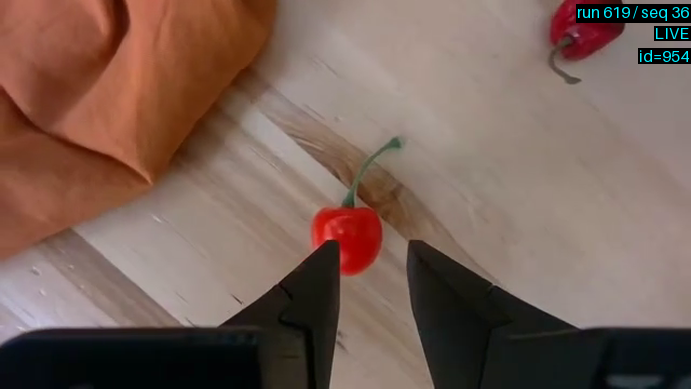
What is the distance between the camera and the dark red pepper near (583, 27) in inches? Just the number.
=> 4.8
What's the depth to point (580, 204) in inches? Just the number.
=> 5.6
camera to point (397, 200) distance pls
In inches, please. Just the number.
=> 5.6
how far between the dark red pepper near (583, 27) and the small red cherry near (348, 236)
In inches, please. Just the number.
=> 4.4
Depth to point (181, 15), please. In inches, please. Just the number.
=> 4.3
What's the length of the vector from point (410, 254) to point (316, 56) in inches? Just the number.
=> 3.5
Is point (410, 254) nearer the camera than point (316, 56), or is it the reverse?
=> point (410, 254)
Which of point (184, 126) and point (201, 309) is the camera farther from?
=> point (201, 309)
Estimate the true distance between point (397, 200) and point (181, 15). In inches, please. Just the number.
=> 3.9
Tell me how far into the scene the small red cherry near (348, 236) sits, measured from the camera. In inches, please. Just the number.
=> 5.0
